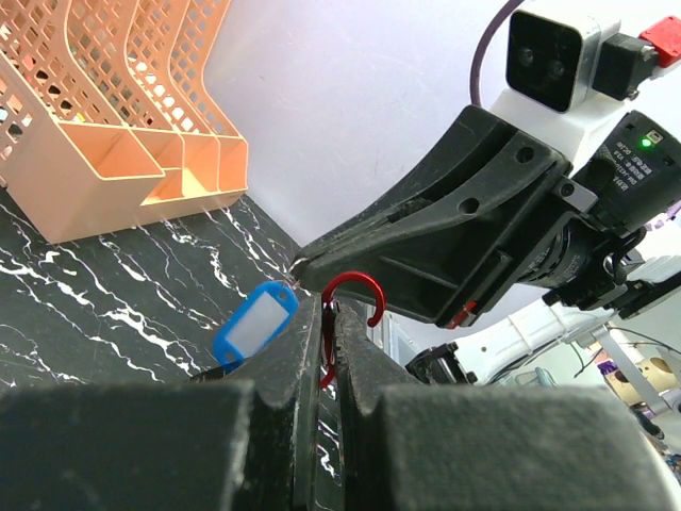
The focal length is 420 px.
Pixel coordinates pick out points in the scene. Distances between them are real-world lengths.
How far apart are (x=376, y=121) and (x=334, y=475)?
1.763 feet

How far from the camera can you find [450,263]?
208 mm

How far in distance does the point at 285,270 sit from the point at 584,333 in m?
0.608

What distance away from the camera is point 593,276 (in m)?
0.287

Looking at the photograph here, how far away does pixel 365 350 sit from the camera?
0.095m

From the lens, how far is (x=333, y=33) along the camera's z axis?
659 mm

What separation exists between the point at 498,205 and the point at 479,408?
177 mm

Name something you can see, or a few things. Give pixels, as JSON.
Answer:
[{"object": "red keyring", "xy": [356, 277]}]

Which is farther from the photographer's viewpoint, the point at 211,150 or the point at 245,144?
the point at 245,144

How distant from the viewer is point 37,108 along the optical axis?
338 mm

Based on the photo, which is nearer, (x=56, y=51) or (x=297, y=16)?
(x=56, y=51)

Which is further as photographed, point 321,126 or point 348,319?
point 321,126

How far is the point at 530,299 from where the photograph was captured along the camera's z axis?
2.722 ft

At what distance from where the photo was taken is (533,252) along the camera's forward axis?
20.3cm

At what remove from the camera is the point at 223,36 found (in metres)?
0.675

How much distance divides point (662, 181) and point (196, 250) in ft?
1.525

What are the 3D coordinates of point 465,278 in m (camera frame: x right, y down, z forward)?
(0.065, 0.010, 0.205)

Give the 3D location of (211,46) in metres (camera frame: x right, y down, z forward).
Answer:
(-0.181, -0.316, 0.616)
